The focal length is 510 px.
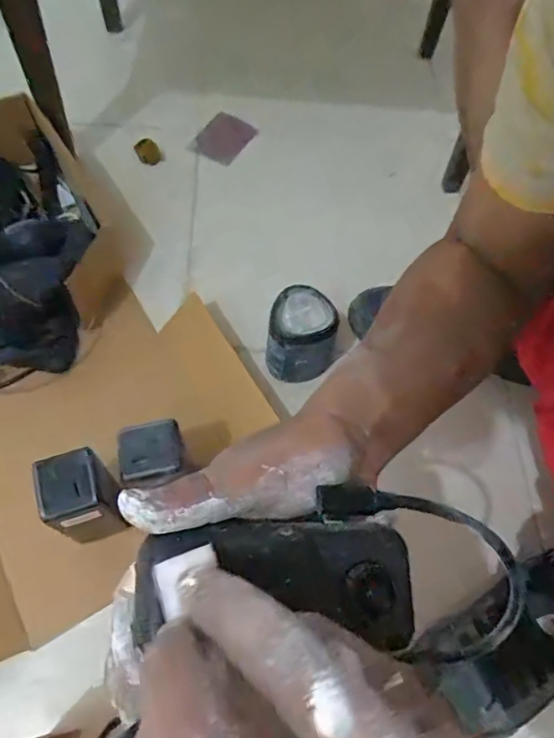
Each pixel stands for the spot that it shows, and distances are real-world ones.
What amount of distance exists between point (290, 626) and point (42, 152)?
0.812 metres

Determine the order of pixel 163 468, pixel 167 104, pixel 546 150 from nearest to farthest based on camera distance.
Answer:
pixel 546 150 → pixel 163 468 → pixel 167 104

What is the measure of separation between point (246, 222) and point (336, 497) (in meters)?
0.748

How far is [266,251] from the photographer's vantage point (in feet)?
3.030

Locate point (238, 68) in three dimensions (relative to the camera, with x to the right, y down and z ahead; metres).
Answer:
(-0.073, -0.559, 0.938)

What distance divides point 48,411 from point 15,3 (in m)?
0.498

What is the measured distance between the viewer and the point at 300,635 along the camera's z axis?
0.135m

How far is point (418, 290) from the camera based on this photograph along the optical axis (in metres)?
0.350

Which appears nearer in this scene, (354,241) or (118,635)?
(118,635)

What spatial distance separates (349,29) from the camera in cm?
93.8

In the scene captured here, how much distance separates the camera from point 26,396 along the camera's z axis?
61.3 centimetres

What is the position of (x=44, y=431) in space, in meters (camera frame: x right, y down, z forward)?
(-0.280, 0.074, 0.614)

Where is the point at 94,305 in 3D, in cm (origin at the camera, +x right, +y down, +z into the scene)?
(-23.5, -8.2, 65.1)

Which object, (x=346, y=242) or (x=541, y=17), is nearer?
(x=541, y=17)

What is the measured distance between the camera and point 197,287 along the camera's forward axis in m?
0.911

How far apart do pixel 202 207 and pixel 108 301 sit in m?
0.267

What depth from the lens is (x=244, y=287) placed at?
0.947m

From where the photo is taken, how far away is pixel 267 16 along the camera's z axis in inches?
35.48

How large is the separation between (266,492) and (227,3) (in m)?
0.886

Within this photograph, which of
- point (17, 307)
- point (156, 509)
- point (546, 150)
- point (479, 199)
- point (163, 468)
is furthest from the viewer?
point (17, 307)

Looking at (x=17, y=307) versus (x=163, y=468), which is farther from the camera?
(x=17, y=307)

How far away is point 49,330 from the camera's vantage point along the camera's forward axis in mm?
636

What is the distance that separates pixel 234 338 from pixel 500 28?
1.424 ft
